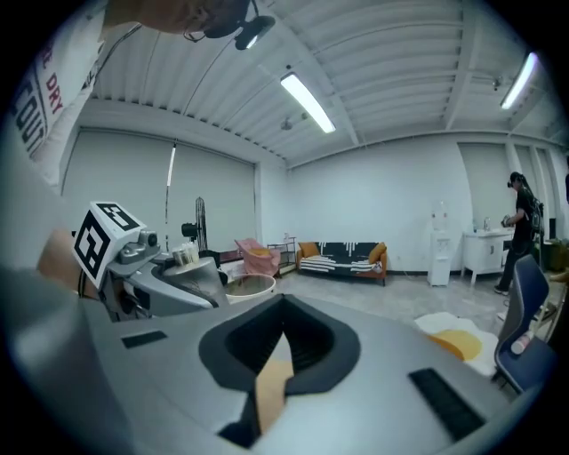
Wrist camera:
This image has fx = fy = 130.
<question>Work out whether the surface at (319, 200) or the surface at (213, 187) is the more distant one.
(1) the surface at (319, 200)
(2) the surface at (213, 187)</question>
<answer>1</answer>
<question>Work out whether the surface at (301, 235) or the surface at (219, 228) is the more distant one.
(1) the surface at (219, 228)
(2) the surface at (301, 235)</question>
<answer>2</answer>
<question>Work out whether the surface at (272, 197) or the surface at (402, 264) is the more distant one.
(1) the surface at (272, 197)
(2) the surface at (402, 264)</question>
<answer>1</answer>
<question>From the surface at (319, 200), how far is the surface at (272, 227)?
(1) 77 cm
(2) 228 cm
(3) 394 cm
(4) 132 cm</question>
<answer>4</answer>
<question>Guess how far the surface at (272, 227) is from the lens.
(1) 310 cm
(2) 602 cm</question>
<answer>1</answer>
